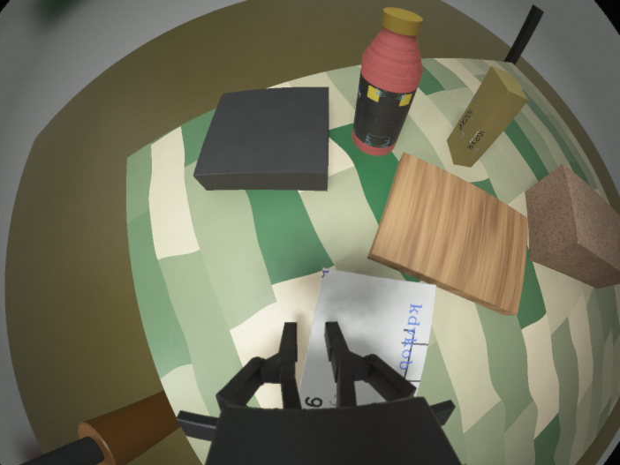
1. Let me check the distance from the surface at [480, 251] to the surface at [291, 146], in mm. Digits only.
216
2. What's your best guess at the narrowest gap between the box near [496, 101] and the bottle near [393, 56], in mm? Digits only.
75
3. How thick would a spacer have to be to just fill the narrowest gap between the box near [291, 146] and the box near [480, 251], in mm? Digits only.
61
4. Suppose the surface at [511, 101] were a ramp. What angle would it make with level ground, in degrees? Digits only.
90
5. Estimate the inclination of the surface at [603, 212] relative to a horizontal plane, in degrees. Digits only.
0
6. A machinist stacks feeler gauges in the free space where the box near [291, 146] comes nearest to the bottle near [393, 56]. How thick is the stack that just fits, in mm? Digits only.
28
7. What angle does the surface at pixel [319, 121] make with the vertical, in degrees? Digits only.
90
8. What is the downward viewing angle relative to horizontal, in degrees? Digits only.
72
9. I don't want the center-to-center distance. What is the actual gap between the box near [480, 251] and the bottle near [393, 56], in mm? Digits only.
16
